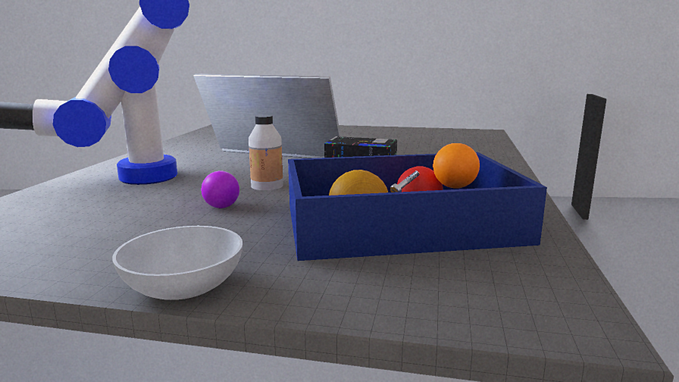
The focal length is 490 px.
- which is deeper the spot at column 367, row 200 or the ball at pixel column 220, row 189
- The ball at pixel column 220, row 189
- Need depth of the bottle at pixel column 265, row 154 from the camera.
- 0.818 metres
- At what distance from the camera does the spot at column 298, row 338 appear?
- 0.427 metres
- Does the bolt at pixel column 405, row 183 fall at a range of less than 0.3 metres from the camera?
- No
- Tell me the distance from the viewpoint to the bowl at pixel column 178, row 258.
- 0.541 metres
